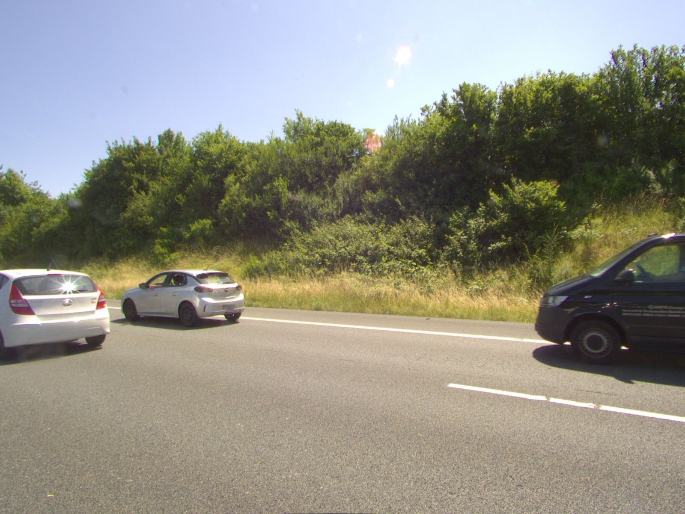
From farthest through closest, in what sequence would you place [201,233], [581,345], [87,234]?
1. [87,234]
2. [201,233]
3. [581,345]

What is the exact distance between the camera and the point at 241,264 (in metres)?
25.1

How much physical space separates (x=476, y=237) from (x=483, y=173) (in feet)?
18.5

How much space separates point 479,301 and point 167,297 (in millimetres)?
9570

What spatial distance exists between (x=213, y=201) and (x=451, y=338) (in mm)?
30002

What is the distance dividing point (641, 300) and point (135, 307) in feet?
39.1

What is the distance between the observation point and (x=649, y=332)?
6071 mm

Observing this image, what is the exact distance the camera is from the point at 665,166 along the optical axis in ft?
60.8

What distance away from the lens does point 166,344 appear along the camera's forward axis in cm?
833

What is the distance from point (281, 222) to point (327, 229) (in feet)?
16.1

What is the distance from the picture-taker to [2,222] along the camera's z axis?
49.4 m

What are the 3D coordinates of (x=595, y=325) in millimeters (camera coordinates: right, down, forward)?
(3828, 995, 6419)

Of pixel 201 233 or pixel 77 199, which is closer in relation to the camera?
pixel 201 233

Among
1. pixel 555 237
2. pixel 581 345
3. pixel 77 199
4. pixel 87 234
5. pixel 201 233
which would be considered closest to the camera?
pixel 581 345

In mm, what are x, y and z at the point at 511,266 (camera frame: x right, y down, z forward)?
(6934, 366, 17371)

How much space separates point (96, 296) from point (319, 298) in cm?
894

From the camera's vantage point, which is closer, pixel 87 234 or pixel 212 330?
pixel 212 330

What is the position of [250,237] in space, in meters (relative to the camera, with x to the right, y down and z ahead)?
(-6.29, -1.24, 28.61)

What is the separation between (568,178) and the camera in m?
22.2

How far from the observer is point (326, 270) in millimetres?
19805

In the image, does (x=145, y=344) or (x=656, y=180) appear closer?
(x=145, y=344)

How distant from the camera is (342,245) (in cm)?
2108

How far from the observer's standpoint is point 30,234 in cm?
4346
